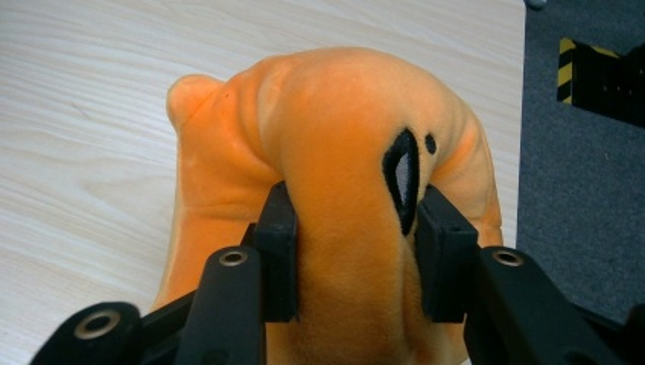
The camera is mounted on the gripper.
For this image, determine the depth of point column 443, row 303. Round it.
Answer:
approx. 8cm
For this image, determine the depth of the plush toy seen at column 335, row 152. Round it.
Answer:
approx. 8cm
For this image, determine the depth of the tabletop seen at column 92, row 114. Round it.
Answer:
approx. 25cm
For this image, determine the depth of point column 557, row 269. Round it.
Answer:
approx. 90cm
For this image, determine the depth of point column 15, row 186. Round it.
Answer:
approx. 23cm
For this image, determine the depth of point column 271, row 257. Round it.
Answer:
approx. 7cm
